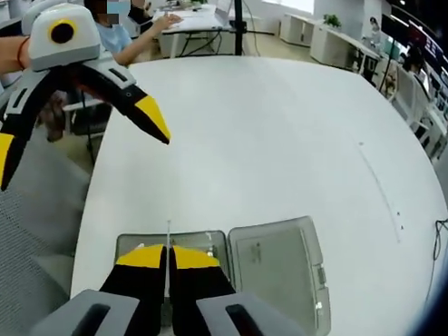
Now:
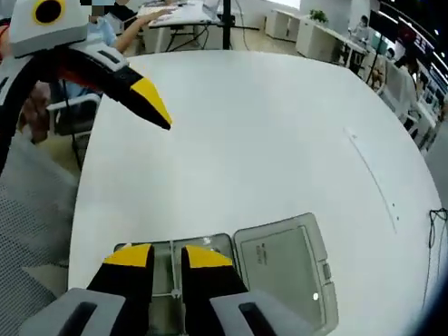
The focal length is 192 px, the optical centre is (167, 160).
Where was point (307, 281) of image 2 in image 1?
[302, 283]
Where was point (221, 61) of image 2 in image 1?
[232, 67]
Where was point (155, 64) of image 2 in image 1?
[167, 70]
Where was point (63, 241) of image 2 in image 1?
[71, 231]
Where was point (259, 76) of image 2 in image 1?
[268, 82]
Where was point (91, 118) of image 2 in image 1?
[104, 120]
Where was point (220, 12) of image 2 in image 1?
[232, 18]
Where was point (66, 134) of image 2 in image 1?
[81, 134]
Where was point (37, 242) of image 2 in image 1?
[47, 231]
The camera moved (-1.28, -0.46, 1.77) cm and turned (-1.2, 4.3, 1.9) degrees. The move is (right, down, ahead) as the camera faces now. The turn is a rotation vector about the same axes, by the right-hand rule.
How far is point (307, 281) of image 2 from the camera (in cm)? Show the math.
In image 1: (302, 283)
Lens distortion: too large to triangulate
Estimated depth ≈ 13.8 cm
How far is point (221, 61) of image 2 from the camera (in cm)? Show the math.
In image 1: (232, 67)
Lens distortion: too large to triangulate
Estimated depth ≈ 52.7 cm
